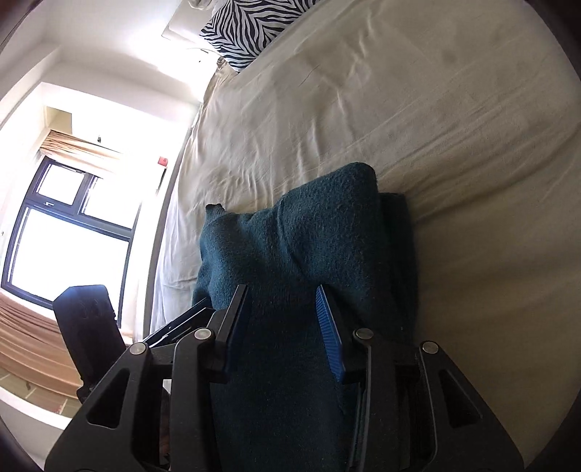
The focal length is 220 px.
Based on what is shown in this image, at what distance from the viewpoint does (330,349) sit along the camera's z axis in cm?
8.3

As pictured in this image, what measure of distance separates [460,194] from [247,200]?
9.88 inches

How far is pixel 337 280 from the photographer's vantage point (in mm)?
116

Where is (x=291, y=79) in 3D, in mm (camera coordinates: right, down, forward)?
(9, -260, 311)

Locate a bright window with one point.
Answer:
(65,232)

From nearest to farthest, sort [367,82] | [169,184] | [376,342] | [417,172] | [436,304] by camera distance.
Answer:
[376,342] < [436,304] < [417,172] < [367,82] < [169,184]

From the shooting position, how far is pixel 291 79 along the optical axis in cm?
30.9

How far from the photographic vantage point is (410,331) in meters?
0.106

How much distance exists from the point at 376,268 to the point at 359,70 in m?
0.226

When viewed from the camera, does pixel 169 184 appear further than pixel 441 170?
Yes

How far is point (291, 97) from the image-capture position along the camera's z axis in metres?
0.290

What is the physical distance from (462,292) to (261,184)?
24.8 centimetres

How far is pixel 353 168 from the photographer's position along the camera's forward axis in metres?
0.123

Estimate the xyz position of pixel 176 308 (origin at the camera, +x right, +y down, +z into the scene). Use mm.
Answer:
(-225, 152, 406)

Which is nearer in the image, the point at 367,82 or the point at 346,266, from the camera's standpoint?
the point at 346,266

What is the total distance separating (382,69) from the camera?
170 millimetres

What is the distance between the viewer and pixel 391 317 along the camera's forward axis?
9.6 cm
